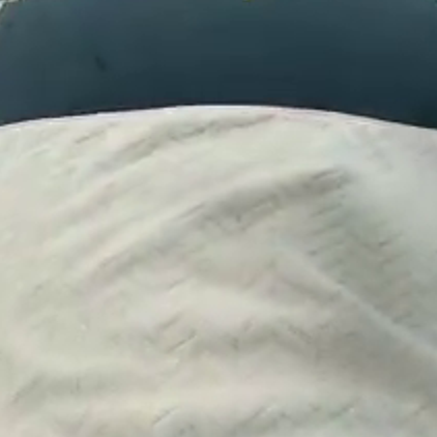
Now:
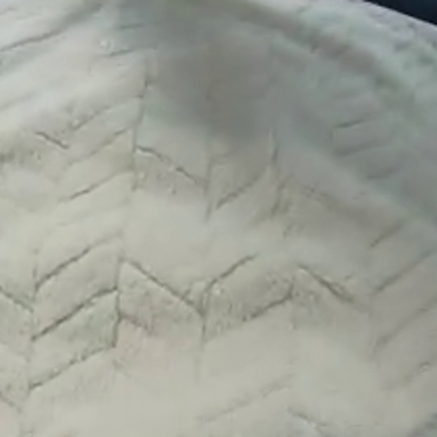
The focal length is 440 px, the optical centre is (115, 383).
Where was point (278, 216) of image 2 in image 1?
[277, 294]
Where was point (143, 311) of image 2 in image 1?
[213, 345]
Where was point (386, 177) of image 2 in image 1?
[339, 262]
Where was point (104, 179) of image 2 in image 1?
[189, 275]
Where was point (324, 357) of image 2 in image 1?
[298, 364]
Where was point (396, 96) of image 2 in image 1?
[356, 200]
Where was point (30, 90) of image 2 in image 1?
[140, 212]
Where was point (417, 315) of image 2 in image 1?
[350, 340]
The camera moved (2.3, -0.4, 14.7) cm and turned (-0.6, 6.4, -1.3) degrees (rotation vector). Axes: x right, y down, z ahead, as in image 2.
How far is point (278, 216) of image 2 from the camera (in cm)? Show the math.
In image 1: (277, 294)
Lens distortion: too large to triangulate
Depth ≈ 12.7 cm
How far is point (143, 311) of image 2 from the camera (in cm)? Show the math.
In image 1: (213, 345)
Lens distortion: small
Without the rotation = (213, 345) rotated by (0.6, -6.4, 1.3) degrees = (163, 343)
Shift in y = 343 − 311 = 32 px
Pixels from centre = 343 − 383 = -40 px
Depth = (focal length × move down − pixels from centre × move ahead) / shift = (440 × (-0.4) − (-40) × 14.7) / 32 = (-176 − (-588)) / 32 = 412 / 32 = 12.9 cm
